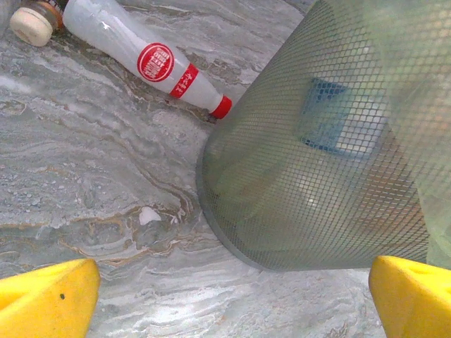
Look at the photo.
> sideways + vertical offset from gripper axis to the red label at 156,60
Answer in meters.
0.085 m to the left, then 0.050 m up
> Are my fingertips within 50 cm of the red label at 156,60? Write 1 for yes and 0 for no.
1
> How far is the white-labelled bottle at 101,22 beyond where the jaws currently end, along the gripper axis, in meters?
approximately 0.253 m
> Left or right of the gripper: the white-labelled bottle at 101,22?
left
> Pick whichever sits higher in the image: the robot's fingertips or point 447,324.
the robot's fingertips
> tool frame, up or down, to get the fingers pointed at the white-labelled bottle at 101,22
up
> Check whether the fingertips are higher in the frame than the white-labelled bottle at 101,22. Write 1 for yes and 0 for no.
0
